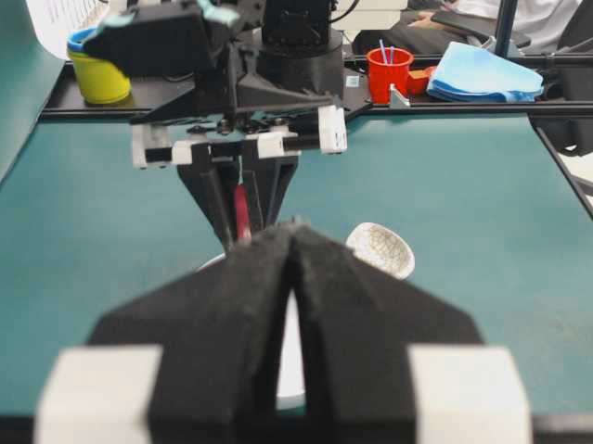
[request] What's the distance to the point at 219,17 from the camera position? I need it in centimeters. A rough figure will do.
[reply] About 31 centimeters
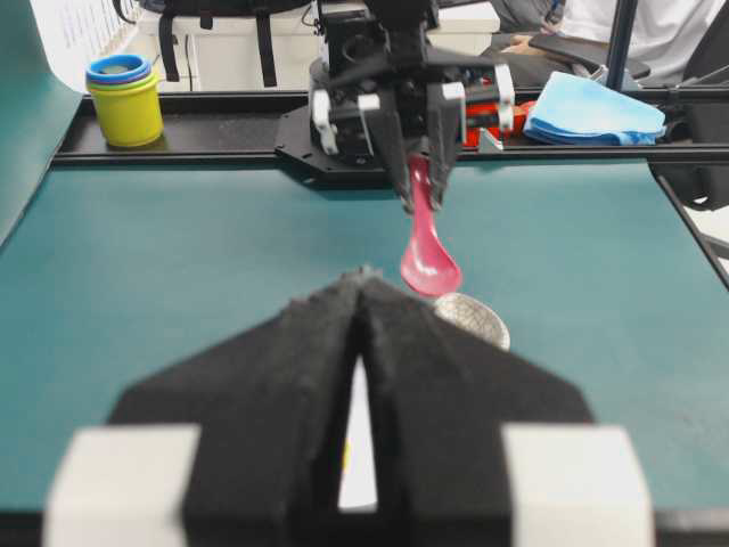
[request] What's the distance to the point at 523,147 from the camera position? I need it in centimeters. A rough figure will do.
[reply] About 78 centimeters
